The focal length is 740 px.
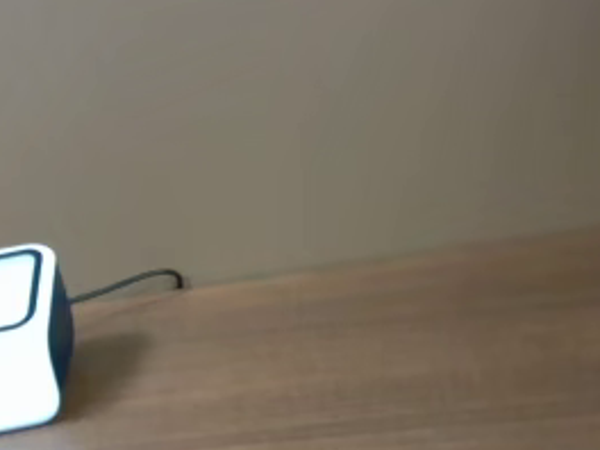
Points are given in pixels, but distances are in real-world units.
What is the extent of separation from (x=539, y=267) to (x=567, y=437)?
0.207 meters

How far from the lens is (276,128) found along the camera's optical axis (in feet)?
1.943

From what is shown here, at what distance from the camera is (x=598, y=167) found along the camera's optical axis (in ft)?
1.988

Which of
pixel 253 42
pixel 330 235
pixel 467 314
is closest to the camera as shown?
pixel 467 314

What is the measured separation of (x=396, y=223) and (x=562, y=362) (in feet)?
0.687

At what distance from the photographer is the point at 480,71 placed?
1.890 feet

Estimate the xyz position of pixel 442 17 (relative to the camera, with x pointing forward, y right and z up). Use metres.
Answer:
(0.561, 0.103, 0.151)

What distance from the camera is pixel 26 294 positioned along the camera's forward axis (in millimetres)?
492

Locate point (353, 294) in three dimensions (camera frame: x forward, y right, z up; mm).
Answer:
(579, 41, -55)

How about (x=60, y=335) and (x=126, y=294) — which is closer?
(x=60, y=335)

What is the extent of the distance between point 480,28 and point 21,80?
1.154 feet

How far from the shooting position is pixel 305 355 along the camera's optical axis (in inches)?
19.83

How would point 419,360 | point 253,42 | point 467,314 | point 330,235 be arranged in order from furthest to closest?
point 330,235
point 253,42
point 467,314
point 419,360

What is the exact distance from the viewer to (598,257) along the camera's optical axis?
571 millimetres

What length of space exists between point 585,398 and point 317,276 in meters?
0.261

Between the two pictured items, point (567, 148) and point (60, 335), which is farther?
point (567, 148)

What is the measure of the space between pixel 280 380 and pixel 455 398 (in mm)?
114

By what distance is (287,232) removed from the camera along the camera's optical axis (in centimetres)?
62.7

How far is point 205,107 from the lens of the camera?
23.05 inches

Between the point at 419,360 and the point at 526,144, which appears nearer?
the point at 419,360

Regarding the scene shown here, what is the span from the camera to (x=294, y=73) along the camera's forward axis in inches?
22.66

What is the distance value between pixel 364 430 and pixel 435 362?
8.0 centimetres

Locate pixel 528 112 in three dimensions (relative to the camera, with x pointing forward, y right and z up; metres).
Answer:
(0.589, 0.175, 0.085)
